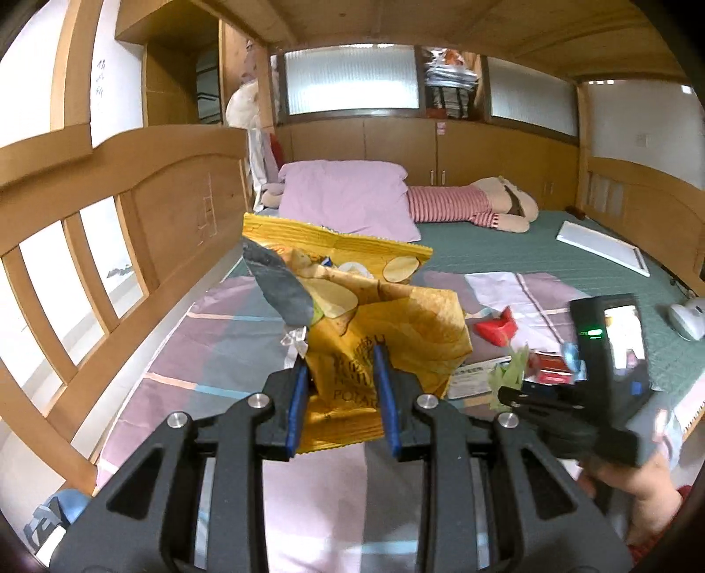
### Who's closer to the camera, the point at x=191, y=122 or the point at x=151, y=219? Return JSON.
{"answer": "point at x=151, y=219"}

### For the log: distance between the point at x=418, y=365 and the point at x=191, y=122? Measure in inches. Return JSON.
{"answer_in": 122.7}

### Estimate how far from the lens the point at x=324, y=375 is. Measure in inches. Return JSON.
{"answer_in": 4.0}

### Tell me how far into the scene the point at x=254, y=421 sits, measured from the camera. Measure in inches. Return JSON.
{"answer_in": 2.7}

